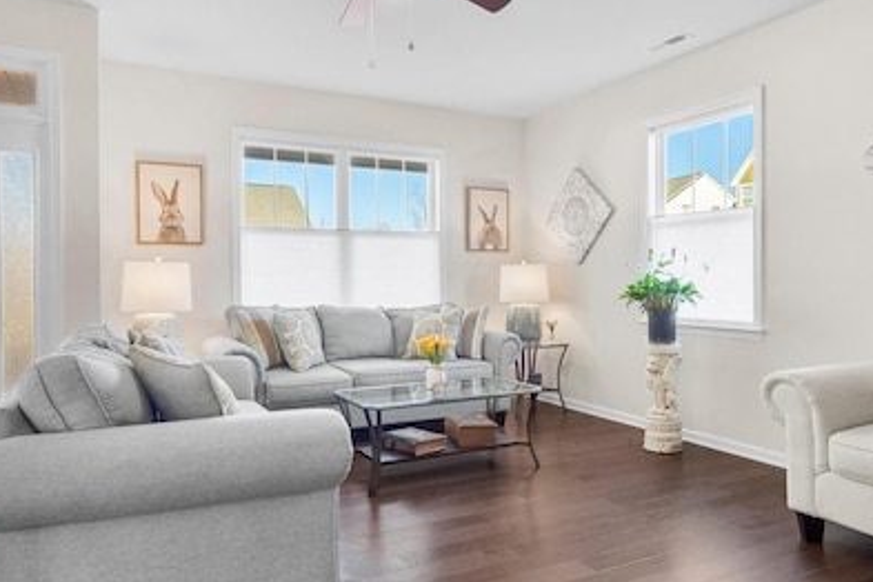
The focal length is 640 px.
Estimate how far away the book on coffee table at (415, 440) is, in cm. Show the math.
Edge pixels: (383, 436), (446, 449)
Physical size ≈ 37.4 cm
Size in pixels = √((446 − 383)² + (449 − 436)²) = 64 px
Depth = focal length × physical size / size in pixels = 640 × 37.4 / 64 = 374.0 cm
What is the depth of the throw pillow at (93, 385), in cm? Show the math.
Edge pixels: (16, 400), (142, 387)
Physical size ≈ 35.8 cm
Size in pixels = √((142 − 16)² + (400 − 387)²) = 127 px
Depth = focal length × physical size / size in pixels = 640 × 35.8 / 127 = 180.4 cm
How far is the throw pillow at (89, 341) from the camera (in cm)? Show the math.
Edge pixels: (59, 344), (127, 351)
Physical size ≈ 27.7 cm
Size in pixels = √((127 − 59)² + (351 − 344)²) = 68 px
Depth = focal length × physical size / size in pixels = 640 × 27.7 / 68 = 260.7 cm
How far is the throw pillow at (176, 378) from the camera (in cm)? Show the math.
Edge pixels: (135, 373), (237, 400)
Physical size ≈ 33.4 cm
Size in pixels = √((237 − 135)² + (400 − 373)²) = 106 px
Depth = focal length × physical size / size in pixels = 640 × 33.4 / 106 = 201.7 cm
